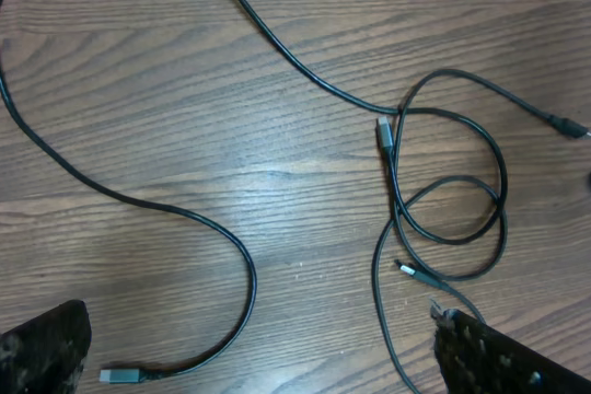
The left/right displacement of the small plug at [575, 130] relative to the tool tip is 0.292 m to the right.
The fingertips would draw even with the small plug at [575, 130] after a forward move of 0.258 m.
